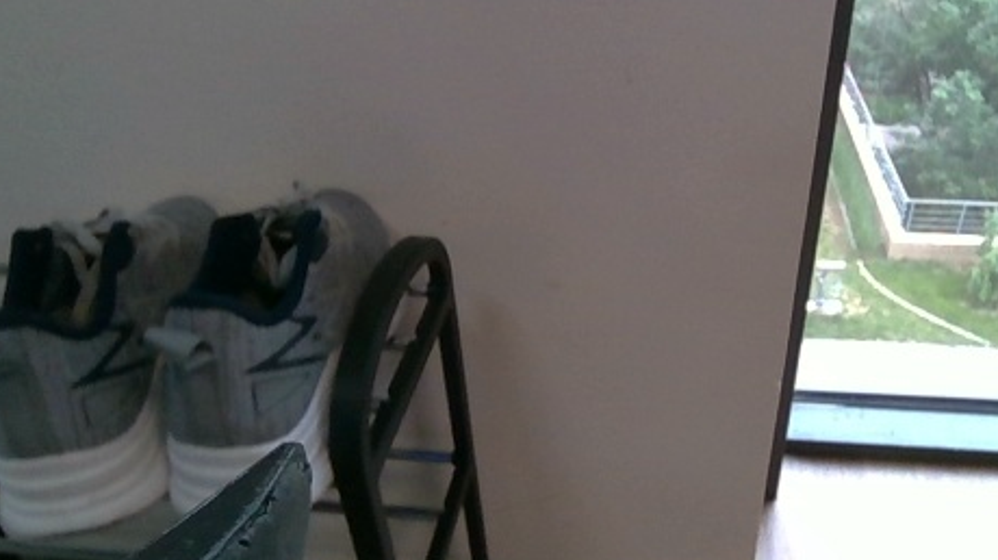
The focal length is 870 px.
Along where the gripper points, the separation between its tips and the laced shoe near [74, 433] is 245 mm.
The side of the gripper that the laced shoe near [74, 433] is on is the left.
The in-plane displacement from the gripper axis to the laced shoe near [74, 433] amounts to 263 mm left and 201 mm down.
